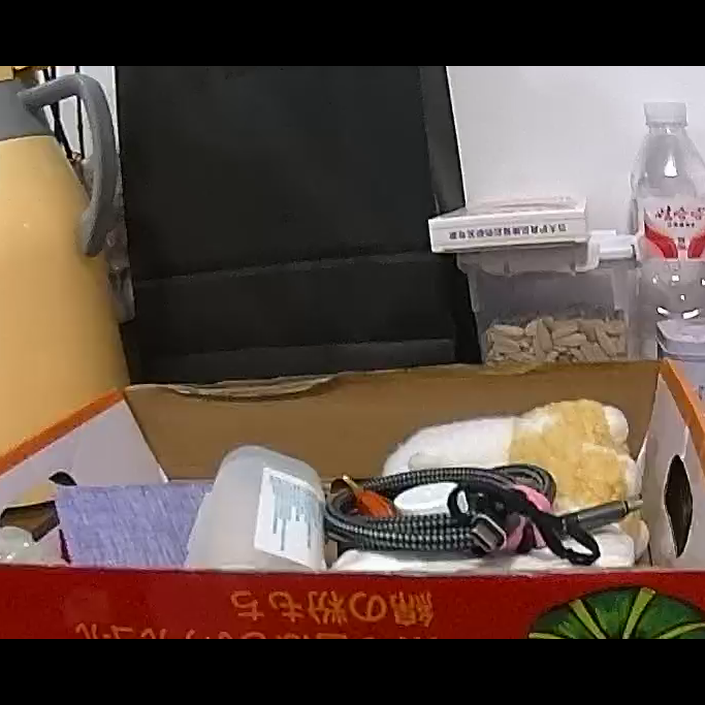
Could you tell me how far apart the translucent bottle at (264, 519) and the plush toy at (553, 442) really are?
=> approximately 14.1 cm
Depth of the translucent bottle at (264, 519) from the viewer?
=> approximately 24.1 cm
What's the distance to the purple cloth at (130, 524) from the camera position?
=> approximately 33.6 cm
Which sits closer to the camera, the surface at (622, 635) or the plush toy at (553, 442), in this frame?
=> the surface at (622, 635)
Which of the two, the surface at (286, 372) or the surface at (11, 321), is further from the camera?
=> the surface at (286, 372)
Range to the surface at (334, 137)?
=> approximately 52.0 cm
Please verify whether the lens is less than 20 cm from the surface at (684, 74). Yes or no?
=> no
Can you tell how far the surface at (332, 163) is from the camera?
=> approximately 52.5 cm
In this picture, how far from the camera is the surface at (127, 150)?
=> approximately 57.9 cm
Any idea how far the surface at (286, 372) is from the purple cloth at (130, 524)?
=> approximately 24.5 cm
